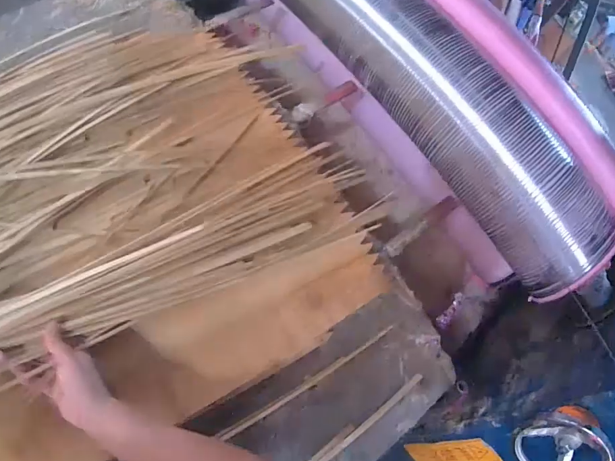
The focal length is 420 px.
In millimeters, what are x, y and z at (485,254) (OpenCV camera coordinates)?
(450, 64, 988)

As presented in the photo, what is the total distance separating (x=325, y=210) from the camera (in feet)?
2.224

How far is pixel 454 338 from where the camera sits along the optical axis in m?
1.173

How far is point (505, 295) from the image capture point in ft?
3.915

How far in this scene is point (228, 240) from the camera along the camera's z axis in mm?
552

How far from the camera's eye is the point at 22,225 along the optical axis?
487 millimetres

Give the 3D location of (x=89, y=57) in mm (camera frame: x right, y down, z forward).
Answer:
(-415, -322, 660)

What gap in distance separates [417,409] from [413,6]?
710mm

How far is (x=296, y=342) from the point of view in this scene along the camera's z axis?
58.9cm

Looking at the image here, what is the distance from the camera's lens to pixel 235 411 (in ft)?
1.810

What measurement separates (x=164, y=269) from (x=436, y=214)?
1.945ft

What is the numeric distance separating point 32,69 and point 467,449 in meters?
1.113

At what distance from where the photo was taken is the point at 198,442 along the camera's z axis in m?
0.415

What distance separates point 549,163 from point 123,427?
72.9 centimetres

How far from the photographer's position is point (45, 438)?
38.0 centimetres

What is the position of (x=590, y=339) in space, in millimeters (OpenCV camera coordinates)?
(470, 189, 559)
